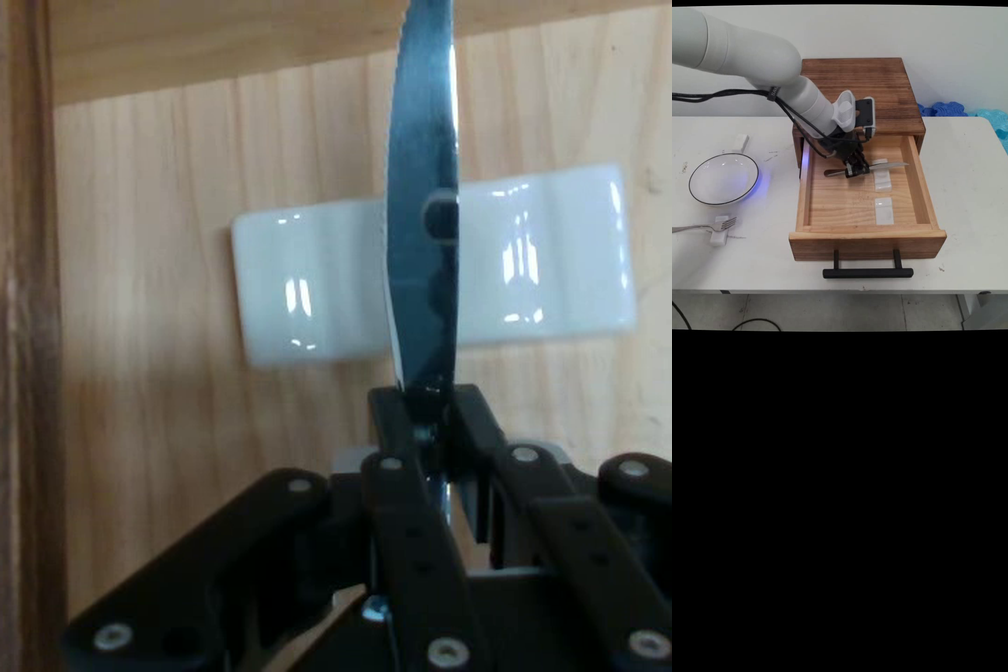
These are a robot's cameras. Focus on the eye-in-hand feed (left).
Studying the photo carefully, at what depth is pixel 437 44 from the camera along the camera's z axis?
0.556ft

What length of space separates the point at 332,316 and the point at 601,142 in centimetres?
8.9

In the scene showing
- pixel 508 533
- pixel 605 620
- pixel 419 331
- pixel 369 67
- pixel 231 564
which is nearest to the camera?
pixel 605 620

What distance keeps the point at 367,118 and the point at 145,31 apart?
0.220 feet

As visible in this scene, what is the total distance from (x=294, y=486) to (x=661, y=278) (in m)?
0.14

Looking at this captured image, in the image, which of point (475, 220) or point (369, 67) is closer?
point (475, 220)

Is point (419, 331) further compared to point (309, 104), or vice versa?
point (309, 104)

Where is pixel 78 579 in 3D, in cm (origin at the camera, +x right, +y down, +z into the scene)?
(-7.5, 7.1, 24.4)

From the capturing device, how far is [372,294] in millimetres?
229

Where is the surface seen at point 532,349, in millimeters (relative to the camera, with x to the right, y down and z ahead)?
(53, 4, 234)

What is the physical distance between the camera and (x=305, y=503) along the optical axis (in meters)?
0.14

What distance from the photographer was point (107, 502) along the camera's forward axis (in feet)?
0.81

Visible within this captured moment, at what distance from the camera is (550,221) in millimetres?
222

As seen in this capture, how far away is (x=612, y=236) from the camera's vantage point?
0.726 ft

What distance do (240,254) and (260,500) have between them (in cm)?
10.9

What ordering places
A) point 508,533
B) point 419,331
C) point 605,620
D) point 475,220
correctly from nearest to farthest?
point 605,620 < point 508,533 < point 419,331 < point 475,220

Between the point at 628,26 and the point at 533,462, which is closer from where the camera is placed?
the point at 533,462

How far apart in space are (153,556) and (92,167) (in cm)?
12.0

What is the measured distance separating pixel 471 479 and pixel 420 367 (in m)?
0.03

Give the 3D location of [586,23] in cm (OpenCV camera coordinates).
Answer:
(7.0, -8.9, 24.5)

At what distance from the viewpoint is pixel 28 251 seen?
0.493 ft

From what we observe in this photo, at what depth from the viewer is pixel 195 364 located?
0.25 m

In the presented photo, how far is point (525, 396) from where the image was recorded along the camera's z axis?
9.17 inches
